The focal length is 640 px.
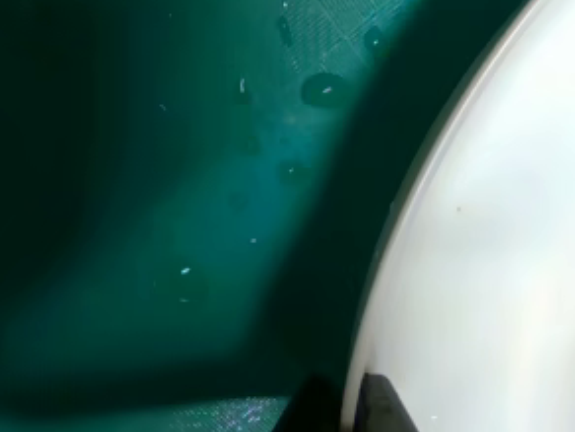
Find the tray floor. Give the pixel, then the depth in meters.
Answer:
[302,18], 0.090 meters

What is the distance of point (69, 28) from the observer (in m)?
0.086

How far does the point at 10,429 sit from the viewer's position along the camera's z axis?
0.100 meters

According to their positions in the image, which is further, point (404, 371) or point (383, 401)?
point (404, 371)

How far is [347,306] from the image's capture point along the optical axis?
0.339 ft

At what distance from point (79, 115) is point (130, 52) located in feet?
0.036

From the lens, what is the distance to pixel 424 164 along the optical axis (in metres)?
0.095

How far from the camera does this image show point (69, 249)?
94mm

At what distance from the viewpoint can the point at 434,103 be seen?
0.096 m

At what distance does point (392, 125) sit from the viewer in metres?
0.096

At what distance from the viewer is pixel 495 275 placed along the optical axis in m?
0.102

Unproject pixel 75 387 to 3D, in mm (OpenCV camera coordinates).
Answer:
(-31, 25, 100)

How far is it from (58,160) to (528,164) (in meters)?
0.070

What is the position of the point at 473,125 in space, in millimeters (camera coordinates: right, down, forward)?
(28, -14, 93)

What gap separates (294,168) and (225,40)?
0.069ft

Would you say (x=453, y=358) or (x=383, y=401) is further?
(x=453, y=358)

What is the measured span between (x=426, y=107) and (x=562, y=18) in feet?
0.079
